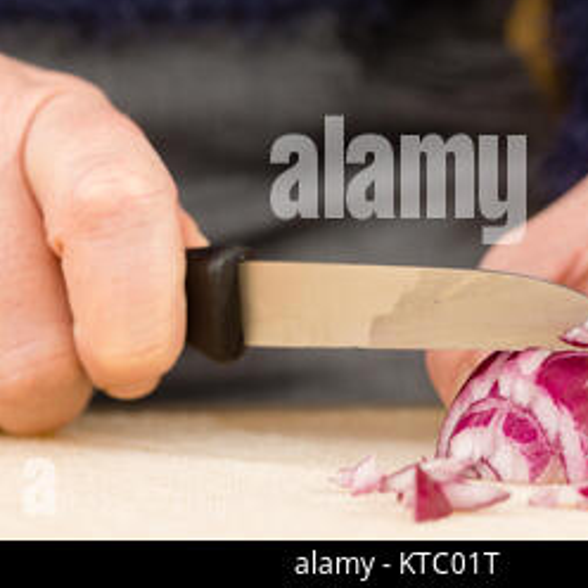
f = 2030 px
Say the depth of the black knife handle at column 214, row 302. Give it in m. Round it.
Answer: Its depth is about 0.47 m.
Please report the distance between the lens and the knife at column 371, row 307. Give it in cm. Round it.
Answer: It's 47 cm away.
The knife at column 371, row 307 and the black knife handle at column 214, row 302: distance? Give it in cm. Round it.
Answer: The distance is about 4 cm.
